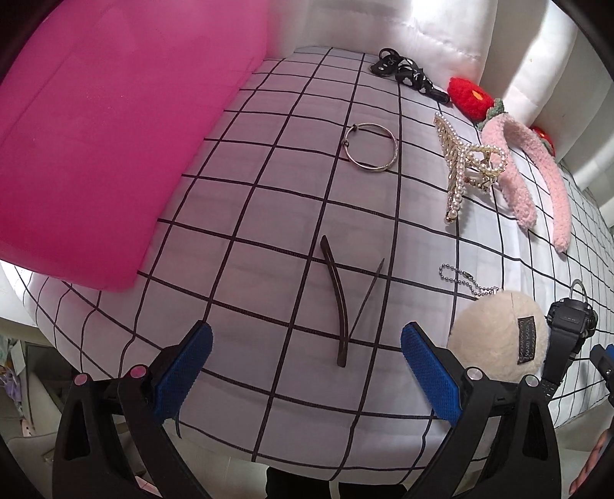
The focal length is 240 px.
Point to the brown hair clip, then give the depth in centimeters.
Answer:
[342,303], 12.2 centimeters

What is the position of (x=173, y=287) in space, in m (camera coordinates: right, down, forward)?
(-0.079, 0.018, 0.123)

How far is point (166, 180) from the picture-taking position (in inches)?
5.18

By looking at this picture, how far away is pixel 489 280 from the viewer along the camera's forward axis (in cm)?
12.7

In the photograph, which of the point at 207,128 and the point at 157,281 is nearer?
the point at 157,281

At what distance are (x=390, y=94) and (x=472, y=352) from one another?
0.236 m

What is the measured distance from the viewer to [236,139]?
0.161 metres

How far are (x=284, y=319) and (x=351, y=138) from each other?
13.8 cm

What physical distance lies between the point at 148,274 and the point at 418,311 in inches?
6.49

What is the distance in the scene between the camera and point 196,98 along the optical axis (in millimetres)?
125

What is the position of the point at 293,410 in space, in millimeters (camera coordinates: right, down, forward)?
(-7, 79, 103)

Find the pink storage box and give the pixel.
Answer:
(88, 127)

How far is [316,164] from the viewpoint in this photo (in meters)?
0.153

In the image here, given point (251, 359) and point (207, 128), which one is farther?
point (207, 128)

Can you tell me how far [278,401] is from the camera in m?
0.104

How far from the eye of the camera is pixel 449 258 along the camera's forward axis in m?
0.132

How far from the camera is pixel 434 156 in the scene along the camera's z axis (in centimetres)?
16.1

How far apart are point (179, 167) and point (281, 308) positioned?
0.121 m

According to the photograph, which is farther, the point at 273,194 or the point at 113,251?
the point at 273,194
